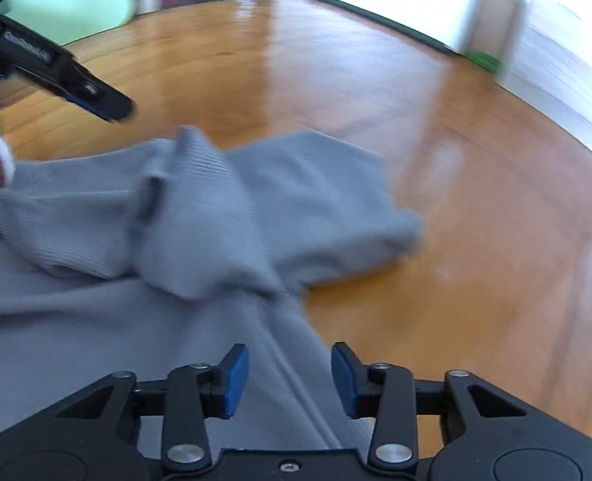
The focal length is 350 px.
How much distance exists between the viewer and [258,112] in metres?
0.428

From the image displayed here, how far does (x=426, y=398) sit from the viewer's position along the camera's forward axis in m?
0.082

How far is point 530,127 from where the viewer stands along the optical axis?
1.993 feet

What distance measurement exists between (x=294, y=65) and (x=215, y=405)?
60.7 centimetres

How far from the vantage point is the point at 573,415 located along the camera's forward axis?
19.7 centimetres

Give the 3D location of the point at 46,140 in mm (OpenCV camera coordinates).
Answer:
(-317, -136, 353)

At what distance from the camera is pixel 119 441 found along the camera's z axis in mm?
52

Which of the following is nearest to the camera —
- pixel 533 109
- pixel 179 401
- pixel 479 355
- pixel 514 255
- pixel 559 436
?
pixel 559 436

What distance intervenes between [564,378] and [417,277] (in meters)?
0.169

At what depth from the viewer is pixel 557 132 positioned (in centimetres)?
64.6

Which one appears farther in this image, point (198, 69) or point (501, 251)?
point (198, 69)

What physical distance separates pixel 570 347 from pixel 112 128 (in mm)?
555

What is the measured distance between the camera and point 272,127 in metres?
0.405

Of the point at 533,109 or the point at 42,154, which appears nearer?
the point at 42,154

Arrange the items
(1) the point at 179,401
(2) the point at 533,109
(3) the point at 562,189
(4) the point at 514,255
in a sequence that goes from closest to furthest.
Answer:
(1) the point at 179,401 → (4) the point at 514,255 → (3) the point at 562,189 → (2) the point at 533,109

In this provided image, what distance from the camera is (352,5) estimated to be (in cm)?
112.4

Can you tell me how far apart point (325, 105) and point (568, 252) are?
377 millimetres

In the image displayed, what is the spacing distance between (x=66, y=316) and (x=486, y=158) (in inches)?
20.47

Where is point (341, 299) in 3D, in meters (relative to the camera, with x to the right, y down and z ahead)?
(0.033, 0.042, 0.250)

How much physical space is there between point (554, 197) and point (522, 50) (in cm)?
65.8

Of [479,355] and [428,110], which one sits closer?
[479,355]

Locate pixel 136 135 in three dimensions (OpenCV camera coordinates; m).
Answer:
(-0.184, -0.126, 0.367)

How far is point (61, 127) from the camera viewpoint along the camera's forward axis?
377 millimetres
